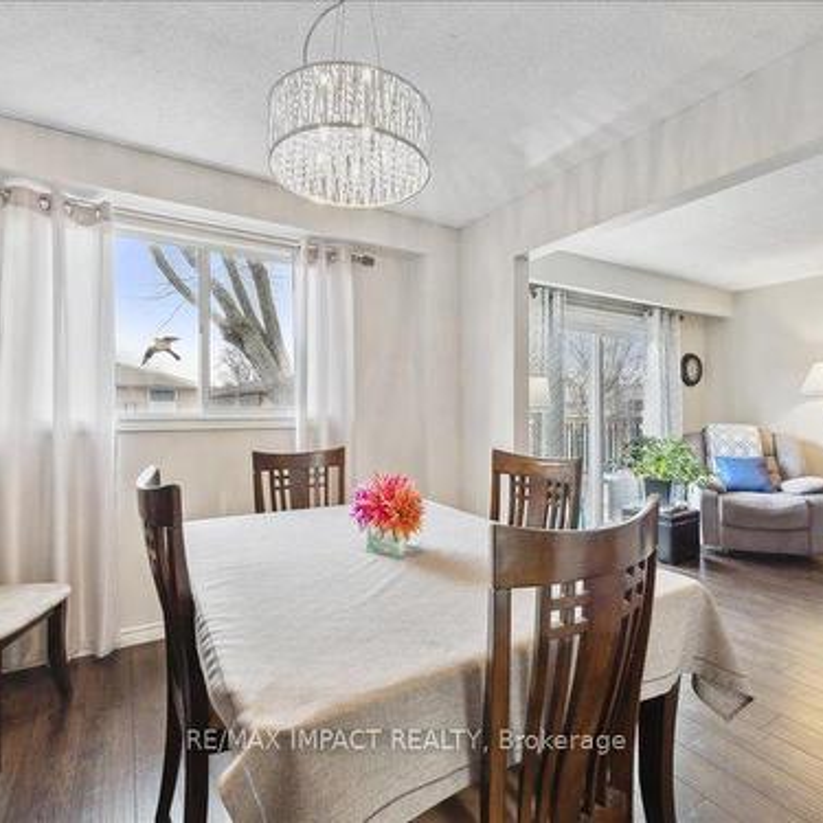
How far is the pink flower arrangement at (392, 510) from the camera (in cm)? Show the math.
Edge pixels: (351, 507), (424, 507)
True size ~ 22.3 cm
Size in the image = 424 - 351 = 73 px
Focal length ~ 510 px
Depth = focal length * true size / size in the image = 510 * 22.3 / 73 = 155.8 cm
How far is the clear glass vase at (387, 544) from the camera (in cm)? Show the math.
Edge pixels: (366, 536), (407, 551)
True size ~ 13.3 cm
Size in the image = sqrt((407 - 366)**2 + (551 - 536)**2) = 44 px
Depth = focal length * true size / size in the image = 510 * 13.3 / 44 = 154.2 cm
